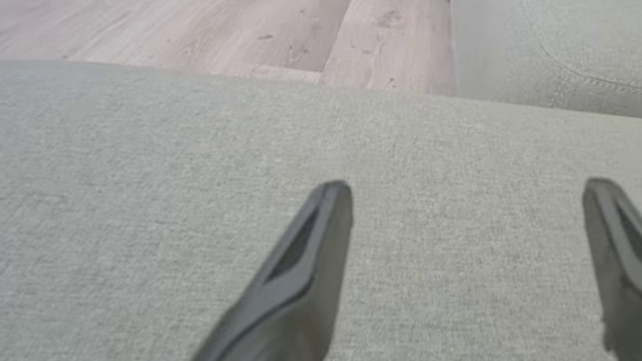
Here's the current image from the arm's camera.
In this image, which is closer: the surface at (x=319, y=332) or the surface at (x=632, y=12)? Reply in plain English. That would be the surface at (x=319, y=332).
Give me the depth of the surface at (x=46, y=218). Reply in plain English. That's 26.0 cm.
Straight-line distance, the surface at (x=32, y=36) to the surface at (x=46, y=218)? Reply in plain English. Straight line: 116.3 cm.
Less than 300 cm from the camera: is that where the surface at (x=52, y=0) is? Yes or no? yes
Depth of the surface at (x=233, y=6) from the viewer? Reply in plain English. Its depth is about 150.4 cm.
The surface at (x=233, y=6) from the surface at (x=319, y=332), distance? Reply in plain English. Close to 150.0 cm.
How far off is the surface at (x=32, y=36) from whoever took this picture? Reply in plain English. The depth is 129.1 cm.
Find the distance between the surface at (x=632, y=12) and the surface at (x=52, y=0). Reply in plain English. ~127.3 cm
